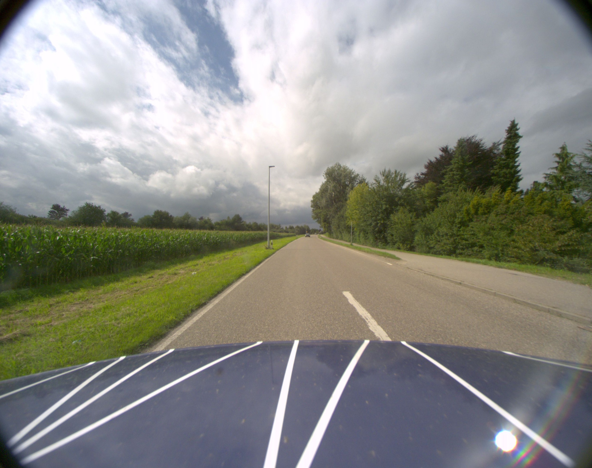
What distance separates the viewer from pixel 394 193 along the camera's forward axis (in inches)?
979

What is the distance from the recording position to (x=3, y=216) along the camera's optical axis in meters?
52.9

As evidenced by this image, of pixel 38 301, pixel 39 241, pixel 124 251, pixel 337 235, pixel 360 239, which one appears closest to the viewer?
pixel 38 301

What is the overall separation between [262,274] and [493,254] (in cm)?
1312

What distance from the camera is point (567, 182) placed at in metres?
17.9

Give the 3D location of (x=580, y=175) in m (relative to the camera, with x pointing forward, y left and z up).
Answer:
(14.70, -20.06, 4.29)

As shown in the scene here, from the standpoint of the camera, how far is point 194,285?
694cm

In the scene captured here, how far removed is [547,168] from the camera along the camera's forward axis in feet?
61.1

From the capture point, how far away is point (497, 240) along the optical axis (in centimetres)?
1192

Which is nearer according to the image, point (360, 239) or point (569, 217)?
point (569, 217)

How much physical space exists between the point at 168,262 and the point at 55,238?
6968mm

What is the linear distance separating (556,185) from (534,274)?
18.4m

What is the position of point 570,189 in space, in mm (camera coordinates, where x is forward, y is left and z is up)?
(15464, -20314, 3486)

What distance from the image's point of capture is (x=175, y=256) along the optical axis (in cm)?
1413

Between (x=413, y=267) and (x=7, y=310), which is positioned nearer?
(x=7, y=310)

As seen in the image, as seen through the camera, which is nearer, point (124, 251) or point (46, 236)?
point (46, 236)

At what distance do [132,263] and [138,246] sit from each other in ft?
2.89

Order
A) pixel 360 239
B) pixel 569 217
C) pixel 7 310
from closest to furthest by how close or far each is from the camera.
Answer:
1. pixel 7 310
2. pixel 569 217
3. pixel 360 239

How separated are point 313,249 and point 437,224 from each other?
1063 cm

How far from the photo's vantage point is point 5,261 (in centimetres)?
621

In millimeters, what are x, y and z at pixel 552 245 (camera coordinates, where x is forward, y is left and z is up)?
(9647, -11855, -403)

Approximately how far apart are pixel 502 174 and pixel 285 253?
22.8m

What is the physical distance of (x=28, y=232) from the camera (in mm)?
6981
